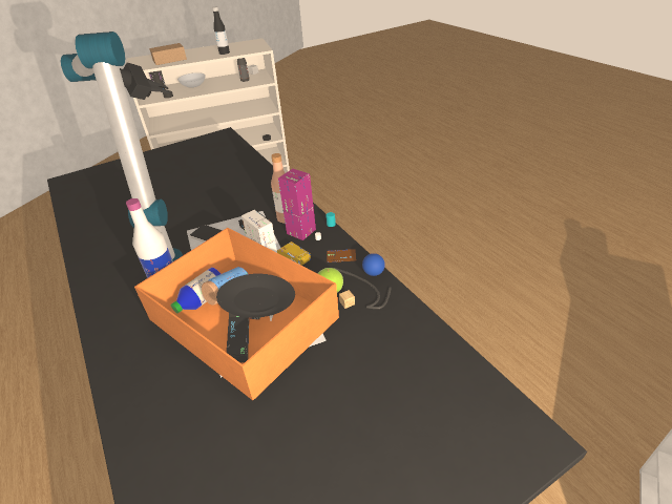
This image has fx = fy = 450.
- How much distance separates the camera from the bottle at column 148, row 240? Answer in inches. Round it.
- 44 inches
- From where this photo was taken, how far away is the box at column 238, row 338? Answer in inches. Round it.
- 42 inches
- Quick one: the spot at column 607, row 474 nearer the lens than the spot at column 311, row 295? Write 1 for yes and 0 for no.
- 0
- Which sits in front relative to the camera, the spot at column 169, row 269 or the spot at column 299, row 228?
- the spot at column 169, row 269
- How far does the camera sit from the ball at column 373, row 265? Answer in inches. Round it.
- 48 inches
- Quick check: how far is the box at column 238, row 338 from the ball at column 373, row 265? Answer in inches. Round it.
- 16 inches
- If I'm looking through this camera, how far away is the spot at column 328, row 249? Answer in inches. Round it.
- 54 inches
